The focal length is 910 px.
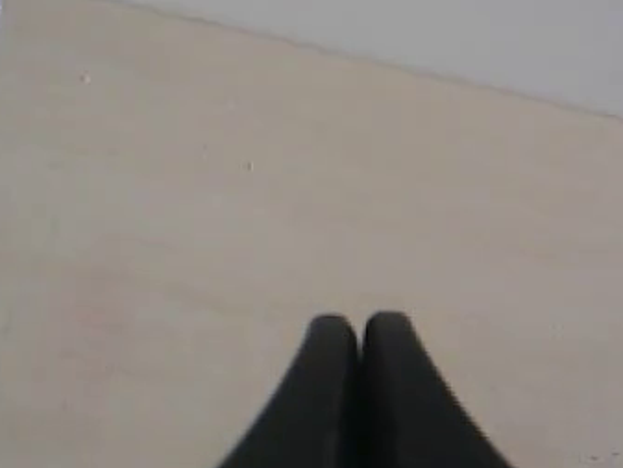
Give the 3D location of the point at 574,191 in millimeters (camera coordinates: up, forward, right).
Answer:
(28, 593, 173)

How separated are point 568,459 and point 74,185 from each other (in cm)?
29.9

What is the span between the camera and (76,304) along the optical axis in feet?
1.54

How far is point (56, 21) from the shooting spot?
616mm

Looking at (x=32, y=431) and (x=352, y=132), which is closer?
(x=32, y=431)

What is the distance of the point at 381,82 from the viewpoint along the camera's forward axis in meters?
0.64

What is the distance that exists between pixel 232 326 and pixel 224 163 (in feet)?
0.39

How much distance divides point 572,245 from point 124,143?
10.97 inches

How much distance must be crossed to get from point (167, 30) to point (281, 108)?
0.11m

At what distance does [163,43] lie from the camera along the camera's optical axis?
2.039 ft

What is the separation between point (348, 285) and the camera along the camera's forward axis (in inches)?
19.91

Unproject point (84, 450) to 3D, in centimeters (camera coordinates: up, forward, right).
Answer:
(-9.3, 41.9, -9.8)

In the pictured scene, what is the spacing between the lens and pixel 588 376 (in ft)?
1.62

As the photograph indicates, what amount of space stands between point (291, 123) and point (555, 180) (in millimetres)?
179

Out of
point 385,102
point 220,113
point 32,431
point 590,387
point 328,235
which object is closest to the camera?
point 32,431

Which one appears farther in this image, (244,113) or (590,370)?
(244,113)

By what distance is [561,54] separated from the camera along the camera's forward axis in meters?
0.61

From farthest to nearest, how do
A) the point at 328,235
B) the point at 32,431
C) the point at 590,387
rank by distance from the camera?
the point at 328,235
the point at 590,387
the point at 32,431

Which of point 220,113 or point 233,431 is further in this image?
point 220,113

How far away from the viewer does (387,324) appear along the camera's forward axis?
115 mm

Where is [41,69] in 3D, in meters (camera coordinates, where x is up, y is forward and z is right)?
(0.104, 0.580, -0.170)

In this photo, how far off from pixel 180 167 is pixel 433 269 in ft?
0.53

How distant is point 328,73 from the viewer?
24.82 inches
